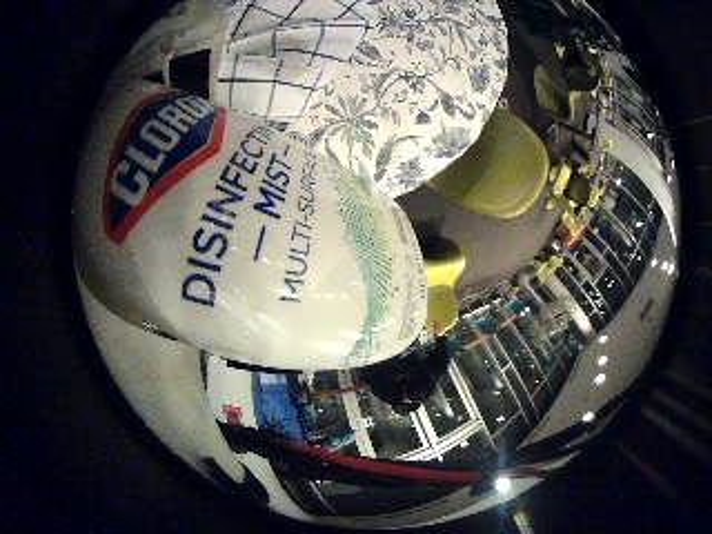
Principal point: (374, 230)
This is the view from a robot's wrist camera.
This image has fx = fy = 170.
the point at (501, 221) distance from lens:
1.963 m
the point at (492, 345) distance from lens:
2.671 m
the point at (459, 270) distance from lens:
1.770 m
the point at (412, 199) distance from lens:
1.371 m
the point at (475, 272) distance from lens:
2.637 m
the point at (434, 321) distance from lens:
1.660 m
